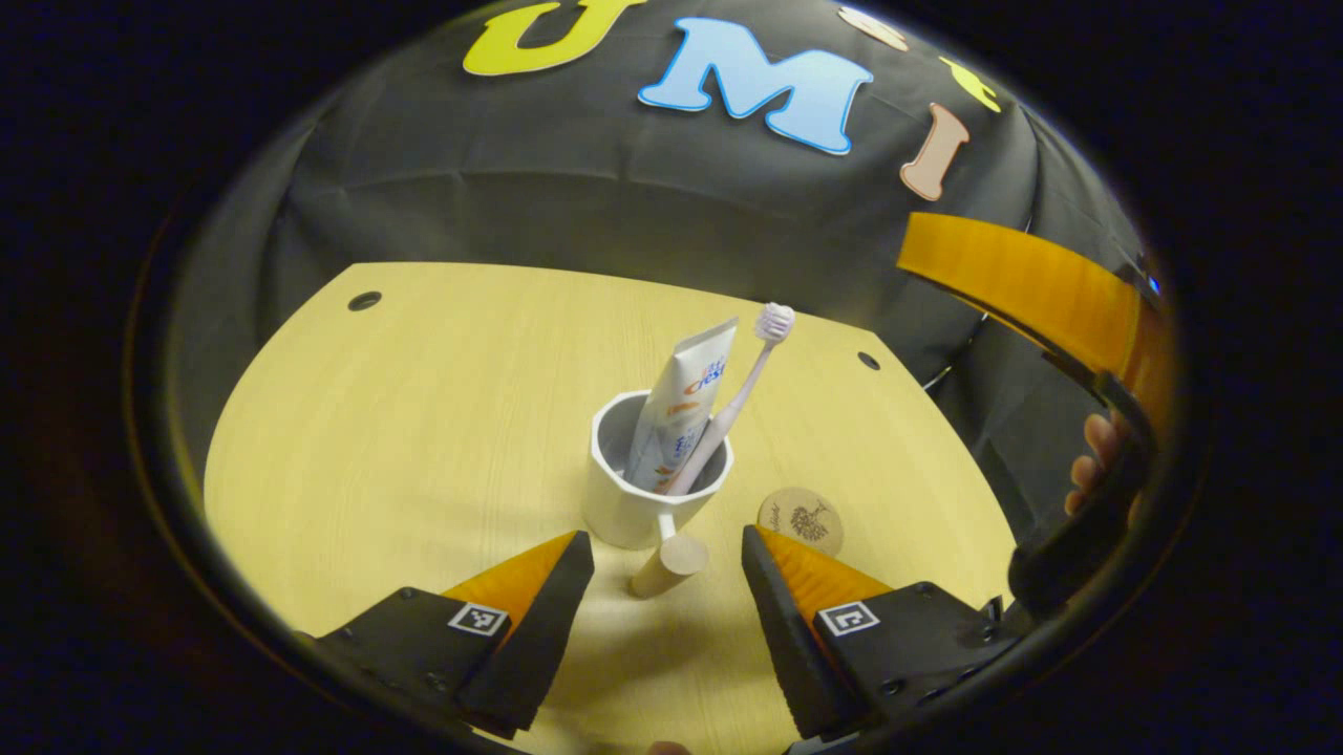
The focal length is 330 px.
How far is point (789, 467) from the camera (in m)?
0.347
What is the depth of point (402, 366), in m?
0.286
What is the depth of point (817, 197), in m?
0.477
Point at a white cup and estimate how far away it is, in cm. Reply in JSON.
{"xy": [622, 510], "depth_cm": 18.3}
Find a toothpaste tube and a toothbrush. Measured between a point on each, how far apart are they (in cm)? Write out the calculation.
Toothpaste tube: pixel (674, 417), depth: about 17.2 cm
Toothbrush: pixel (776, 318), depth: about 16.2 cm
Difference across the image: about 7.8 cm
Depth difference = 17.2 - 16.2 = 1.0 cm
Total distance = sqrt(difference across the image^2 + depth difference^2) = sqrt(7.8^2 + 1.0^2) = 7.9 cm
